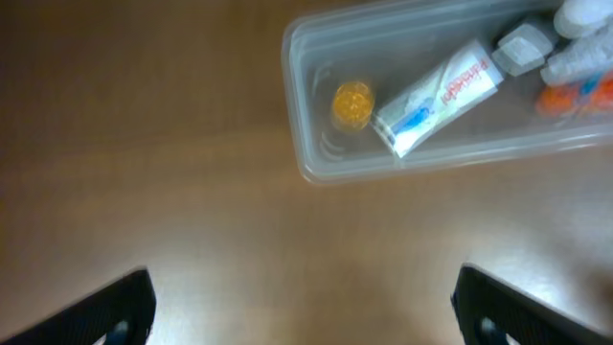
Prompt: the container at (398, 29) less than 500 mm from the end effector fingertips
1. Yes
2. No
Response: 1

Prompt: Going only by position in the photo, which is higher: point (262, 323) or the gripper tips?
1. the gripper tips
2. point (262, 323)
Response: 1

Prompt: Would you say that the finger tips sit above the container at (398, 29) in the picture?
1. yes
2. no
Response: 2

